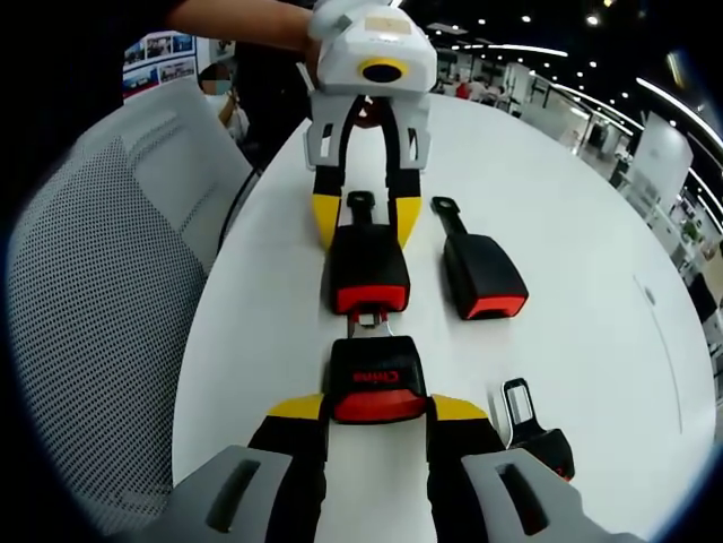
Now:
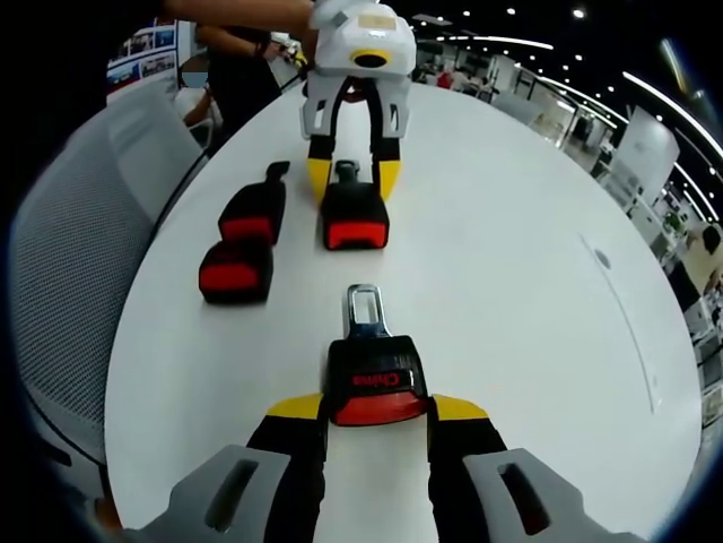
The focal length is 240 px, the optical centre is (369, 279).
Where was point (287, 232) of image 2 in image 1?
hidden
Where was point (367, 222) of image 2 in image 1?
moved
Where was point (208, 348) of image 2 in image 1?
[342, 453]
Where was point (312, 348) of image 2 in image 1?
hidden
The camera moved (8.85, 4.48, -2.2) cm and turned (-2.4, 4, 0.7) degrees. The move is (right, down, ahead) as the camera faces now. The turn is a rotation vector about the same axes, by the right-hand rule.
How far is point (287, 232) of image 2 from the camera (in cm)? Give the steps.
Same point in image 1: hidden, so can't triangulate
Depth by eye ≈ 20.1 cm
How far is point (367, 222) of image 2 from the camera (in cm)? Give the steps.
Same point in image 1: it moved, so can't triangulate
Depth by eye ≈ 17.4 cm
